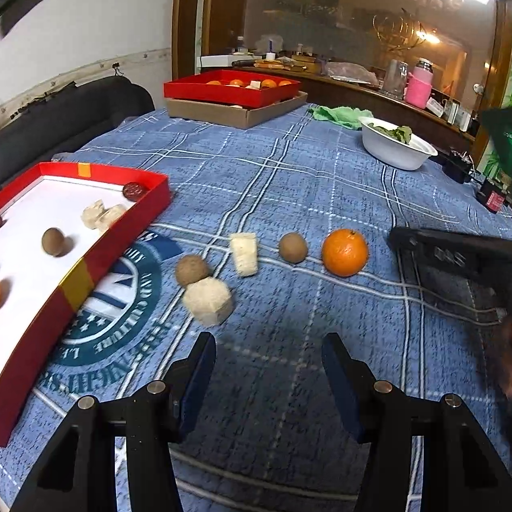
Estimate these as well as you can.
Query: The small brown fruit @ (293,247) less wide than 47 mm?
Result: yep
Query: If you measured from the camera, would the red tray @ (192,87) or the small brown fruit @ (293,247) be closer?
Result: small brown fruit
